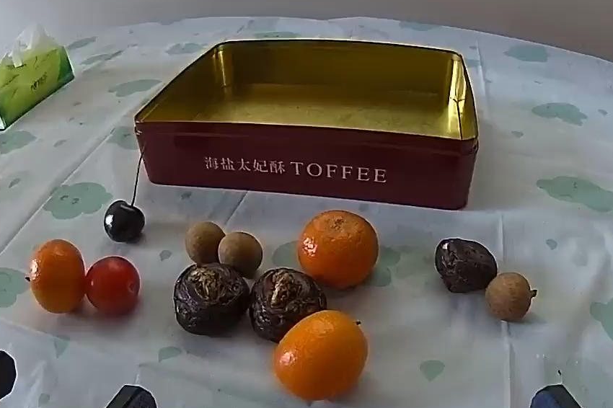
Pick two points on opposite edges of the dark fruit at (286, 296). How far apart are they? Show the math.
Physical size ≈ 3.6 cm
Opposite edges: (251, 321), (312, 279)
Apparent size = √((312 − 251)² + (321 − 279)²) = 74 px
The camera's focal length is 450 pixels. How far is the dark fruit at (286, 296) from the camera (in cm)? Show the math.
Depth = focal length × physical size / apparent size = 450 × 3.6 / 74 = 21.9 cm
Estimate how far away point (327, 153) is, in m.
0.27
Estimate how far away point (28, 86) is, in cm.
41.2
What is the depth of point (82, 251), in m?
0.26
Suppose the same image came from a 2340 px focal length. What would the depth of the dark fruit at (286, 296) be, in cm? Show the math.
Depth = focal length × physical size / apparent size = 2340 × 3.6 / 74 = 113.8 cm
